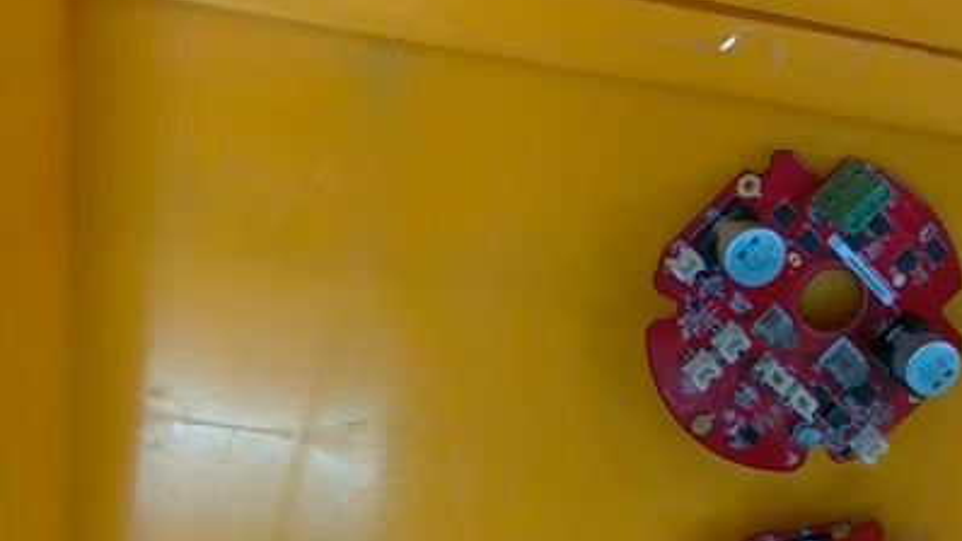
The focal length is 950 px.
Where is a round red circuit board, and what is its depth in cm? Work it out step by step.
Location: (748, 373)
Edges: (693, 433), (920, 199)
Span in the image = sqrt((920 - 693)**2 + (433 - 199)**2) = 326 px
Actual span ~ 9.0 cm
Distance = focal length * actual span / span in the image = 950 * 9.0 / 326 = 26.2 cm
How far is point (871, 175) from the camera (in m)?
0.247
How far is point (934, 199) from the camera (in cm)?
26.2
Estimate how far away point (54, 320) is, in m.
0.257
